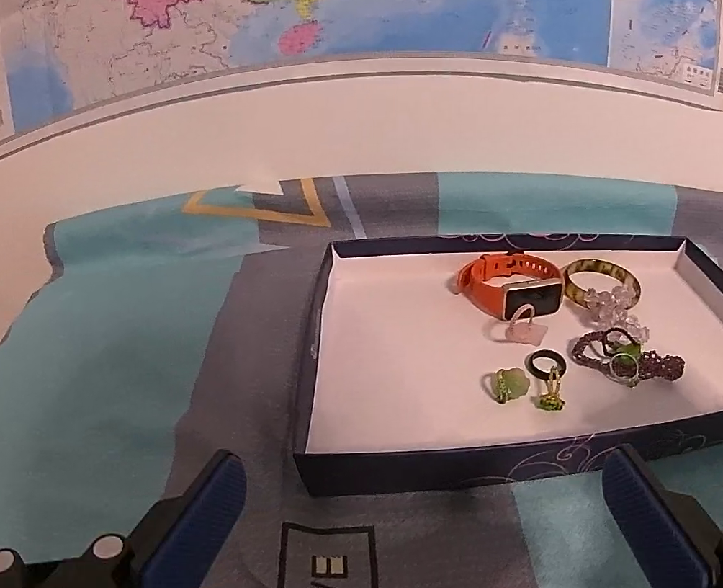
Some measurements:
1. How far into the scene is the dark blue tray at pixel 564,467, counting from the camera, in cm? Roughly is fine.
17
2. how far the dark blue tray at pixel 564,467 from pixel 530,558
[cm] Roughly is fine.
4
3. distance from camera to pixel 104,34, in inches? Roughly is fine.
13
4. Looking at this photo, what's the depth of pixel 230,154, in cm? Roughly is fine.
40
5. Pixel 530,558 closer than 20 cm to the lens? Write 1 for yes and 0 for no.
1
